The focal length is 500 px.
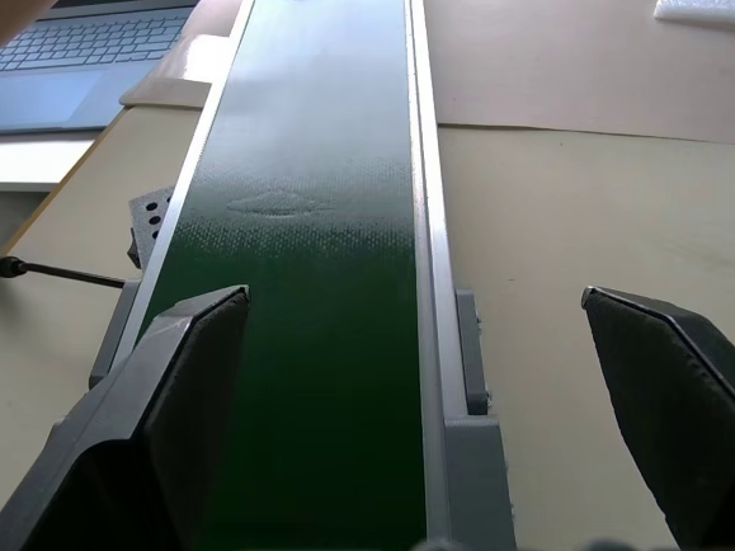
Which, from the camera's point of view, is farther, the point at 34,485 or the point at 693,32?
the point at 693,32

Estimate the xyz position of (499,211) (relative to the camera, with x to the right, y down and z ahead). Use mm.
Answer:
(66, -32, 248)

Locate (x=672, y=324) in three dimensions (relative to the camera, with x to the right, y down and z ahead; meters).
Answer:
(0.047, 0.008, 0.076)

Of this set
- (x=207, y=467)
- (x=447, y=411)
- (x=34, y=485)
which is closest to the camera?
(x=34, y=485)

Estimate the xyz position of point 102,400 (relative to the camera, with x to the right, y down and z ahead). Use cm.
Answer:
(-3.4, 1.6, 6.4)

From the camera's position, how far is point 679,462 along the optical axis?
71mm

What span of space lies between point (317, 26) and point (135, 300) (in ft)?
0.538

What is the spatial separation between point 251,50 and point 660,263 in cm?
21.3

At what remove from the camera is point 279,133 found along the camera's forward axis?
0.197 m

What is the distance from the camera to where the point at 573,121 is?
287mm

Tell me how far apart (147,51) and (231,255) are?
0.396m

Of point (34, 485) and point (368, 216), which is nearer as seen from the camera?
point (34, 485)

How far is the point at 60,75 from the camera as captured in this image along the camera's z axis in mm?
471

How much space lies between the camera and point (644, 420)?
8.0cm

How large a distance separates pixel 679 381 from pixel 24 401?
0.748ft

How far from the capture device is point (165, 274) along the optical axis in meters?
0.160

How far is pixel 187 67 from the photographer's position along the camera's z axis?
34.0 cm

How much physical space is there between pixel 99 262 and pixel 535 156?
0.758 ft

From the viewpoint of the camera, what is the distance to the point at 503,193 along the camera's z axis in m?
0.255

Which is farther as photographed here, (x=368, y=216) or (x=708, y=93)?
(x=708, y=93)

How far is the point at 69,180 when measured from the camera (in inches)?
11.43

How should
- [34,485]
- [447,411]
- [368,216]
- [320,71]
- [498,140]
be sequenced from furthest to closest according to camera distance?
[498,140] > [320,71] > [368,216] > [447,411] > [34,485]

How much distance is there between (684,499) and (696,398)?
0.015 m
